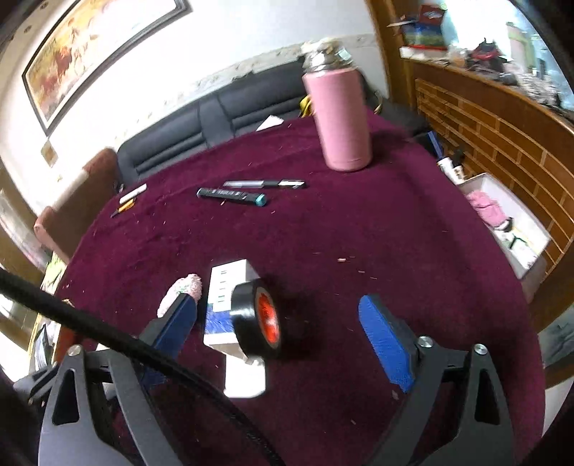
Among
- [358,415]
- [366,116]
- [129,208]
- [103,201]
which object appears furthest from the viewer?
[103,201]

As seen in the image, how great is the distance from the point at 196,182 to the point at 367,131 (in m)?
0.330

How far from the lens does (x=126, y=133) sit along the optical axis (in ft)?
4.344

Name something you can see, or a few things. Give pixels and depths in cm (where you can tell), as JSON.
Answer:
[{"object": "tape roll", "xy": [257, 319], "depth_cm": 13.1}, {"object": "box", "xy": [226, 298]}]

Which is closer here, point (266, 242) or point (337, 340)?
point (337, 340)

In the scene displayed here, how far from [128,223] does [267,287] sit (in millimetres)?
399

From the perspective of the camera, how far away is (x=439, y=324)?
127mm

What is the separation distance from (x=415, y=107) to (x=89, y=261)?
1.474 metres

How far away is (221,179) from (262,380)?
33.6 cm

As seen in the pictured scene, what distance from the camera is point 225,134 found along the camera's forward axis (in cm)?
118.0

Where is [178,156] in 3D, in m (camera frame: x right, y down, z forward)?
(-0.627, -0.508, 1.253)

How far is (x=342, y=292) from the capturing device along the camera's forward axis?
17.8 cm

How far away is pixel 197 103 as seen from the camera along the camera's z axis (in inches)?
44.85

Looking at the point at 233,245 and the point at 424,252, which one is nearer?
the point at 424,252

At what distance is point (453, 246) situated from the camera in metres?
0.159

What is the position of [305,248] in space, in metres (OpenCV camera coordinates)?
(0.029, 0.012, 0.223)

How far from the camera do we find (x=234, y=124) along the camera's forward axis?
1168 mm

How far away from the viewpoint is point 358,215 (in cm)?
22.9
